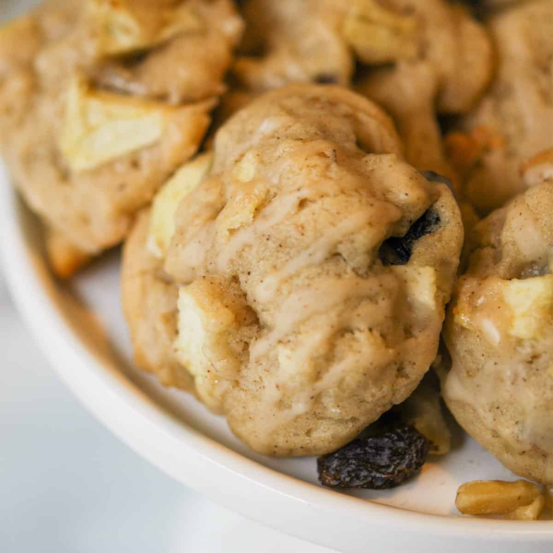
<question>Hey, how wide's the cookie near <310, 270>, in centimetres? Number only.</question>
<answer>5.1</answer>
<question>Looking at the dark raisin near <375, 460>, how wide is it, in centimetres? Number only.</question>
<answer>0.8</answer>
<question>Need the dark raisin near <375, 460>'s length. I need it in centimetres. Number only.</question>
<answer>1.6</answer>
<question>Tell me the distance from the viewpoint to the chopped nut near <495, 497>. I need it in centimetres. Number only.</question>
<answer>13.9</answer>
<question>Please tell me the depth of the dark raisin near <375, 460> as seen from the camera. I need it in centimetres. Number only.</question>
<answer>14.4</answer>
